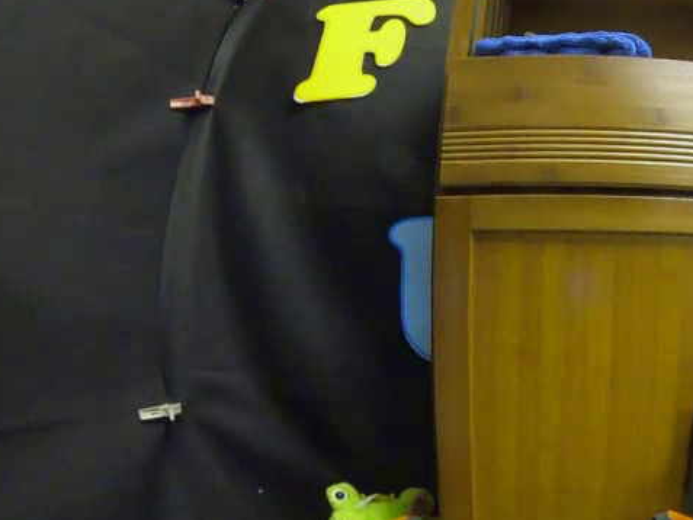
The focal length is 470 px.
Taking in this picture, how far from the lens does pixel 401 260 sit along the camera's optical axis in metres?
0.869

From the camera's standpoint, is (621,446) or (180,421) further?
(180,421)

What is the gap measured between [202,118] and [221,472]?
2.859 ft

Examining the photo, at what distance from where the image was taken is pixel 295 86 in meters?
0.990

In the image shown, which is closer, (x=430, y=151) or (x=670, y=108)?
(x=670, y=108)

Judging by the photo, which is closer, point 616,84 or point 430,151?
point 616,84

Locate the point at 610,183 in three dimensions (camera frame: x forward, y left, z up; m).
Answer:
(0.338, -0.214, 0.078)

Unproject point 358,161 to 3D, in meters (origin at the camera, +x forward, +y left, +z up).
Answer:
(0.921, -0.014, 0.220)

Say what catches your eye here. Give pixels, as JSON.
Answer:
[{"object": "green toy", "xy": [371, 514]}]

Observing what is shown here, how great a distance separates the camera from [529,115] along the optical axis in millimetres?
378

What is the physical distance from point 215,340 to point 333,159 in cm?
47.9

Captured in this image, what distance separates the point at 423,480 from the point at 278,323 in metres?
0.466

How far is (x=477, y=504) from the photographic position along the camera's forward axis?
0.372 metres

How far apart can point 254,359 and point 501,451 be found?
2.230ft

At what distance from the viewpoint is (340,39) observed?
99.1 centimetres

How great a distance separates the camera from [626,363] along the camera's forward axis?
1.061 ft

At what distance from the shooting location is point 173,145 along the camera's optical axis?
95.5 centimetres

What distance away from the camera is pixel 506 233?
1.234ft
